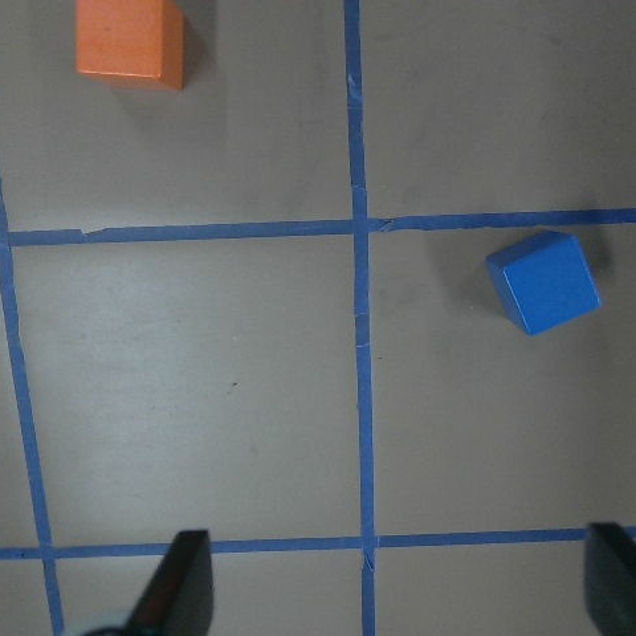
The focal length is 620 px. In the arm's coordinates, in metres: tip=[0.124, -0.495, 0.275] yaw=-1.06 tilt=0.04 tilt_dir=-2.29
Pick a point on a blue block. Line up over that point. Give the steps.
Blue block: at (541, 277)
Where the gripper would land: (363, 346)
Error right in the image: about 0.108 m
Error up in the image: about 0.051 m
Image right, in the arm's axes = (cos(yaw), sin(yaw)) = (cos(-1.06), sin(-1.06)) = (0.489, -0.872)
Image up, in the arm's axes = (-sin(yaw), cos(yaw)) = (0.872, 0.489)
Move = error right * image right + error up * image up = 0.108 * (0.489, -0.872) + 0.051 * (0.872, 0.489) = (0.097, -0.069) m
New position = tip + move = (0.124, -0.495) + (0.097, -0.069) = (0.221, -0.564) m
Distance to move = sqrt(0.097^2 + (-0.069)^2) = 0.119 m
Lined up before moving (within 0.02 m)? 0.119 >= 0.02, so no
